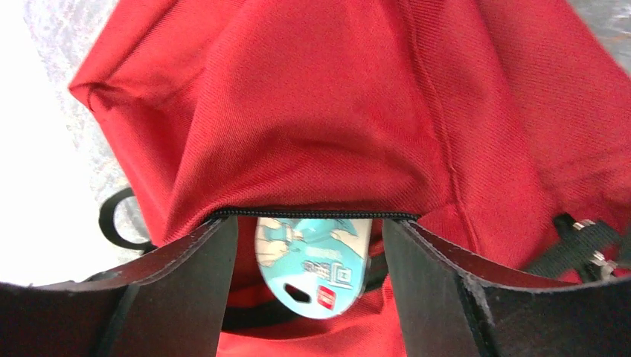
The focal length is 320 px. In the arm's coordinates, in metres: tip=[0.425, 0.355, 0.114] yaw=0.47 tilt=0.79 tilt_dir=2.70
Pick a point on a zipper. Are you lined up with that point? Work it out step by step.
Zipper: pixel (332, 216)
Spot straight below the gripper: (310, 215)
Error right in the picture ≈ 0.011 m
Error up in the picture ≈ 0.002 m
Picture right, in the arm's axes = (cos(yaw), sin(yaw)) = (cos(0.47), sin(0.47)) = (0.892, 0.453)
Picture up, in the arm's axes = (-sin(yaw), cos(yaw)) = (-0.453, 0.892)
Move = error right * picture right + error up * picture up = 0.011 * (0.892, 0.453) + 0.002 * (-0.453, 0.892) = (0.009, 0.007) m
Target = tip + move = (0.425, 0.355) + (0.009, 0.007) = (0.434, 0.362) m
Length of the move = sqrt(0.009^2 + 0.007^2) = 0.011 m
Lined up (within 0.02 m)? 0.011 < 0.02, so yes
